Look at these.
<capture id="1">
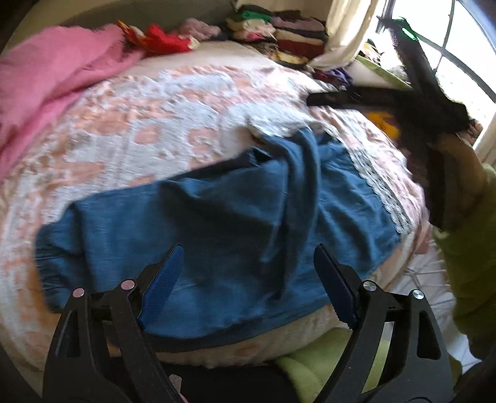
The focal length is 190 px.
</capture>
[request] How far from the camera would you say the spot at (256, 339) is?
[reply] Approx. 14.8 cm
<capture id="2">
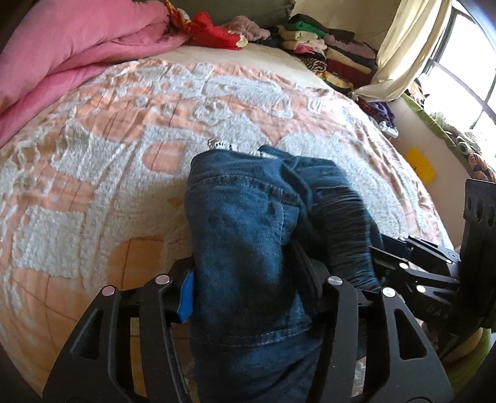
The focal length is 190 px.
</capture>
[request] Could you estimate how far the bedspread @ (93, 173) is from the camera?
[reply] Approx. 15.3 cm
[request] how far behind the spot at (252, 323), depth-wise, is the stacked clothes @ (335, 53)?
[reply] Approx. 108.3 cm
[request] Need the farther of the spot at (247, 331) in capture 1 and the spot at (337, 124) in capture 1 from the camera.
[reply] The spot at (337, 124) in capture 1
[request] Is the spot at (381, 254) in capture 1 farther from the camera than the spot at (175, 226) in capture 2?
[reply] Yes
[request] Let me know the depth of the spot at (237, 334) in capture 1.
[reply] Approx. 13.6 cm
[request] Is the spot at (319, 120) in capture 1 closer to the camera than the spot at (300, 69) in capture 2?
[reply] Yes
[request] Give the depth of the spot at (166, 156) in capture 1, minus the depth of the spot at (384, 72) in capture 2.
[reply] -86.3 cm
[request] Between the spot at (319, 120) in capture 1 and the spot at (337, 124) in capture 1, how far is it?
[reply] Approx. 4.7 cm
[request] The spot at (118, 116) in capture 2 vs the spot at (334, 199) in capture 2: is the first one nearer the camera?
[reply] No
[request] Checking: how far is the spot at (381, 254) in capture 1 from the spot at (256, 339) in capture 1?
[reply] Approx. 19.7 cm
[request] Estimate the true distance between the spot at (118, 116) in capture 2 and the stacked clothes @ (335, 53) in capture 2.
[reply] Approx. 175.9 cm
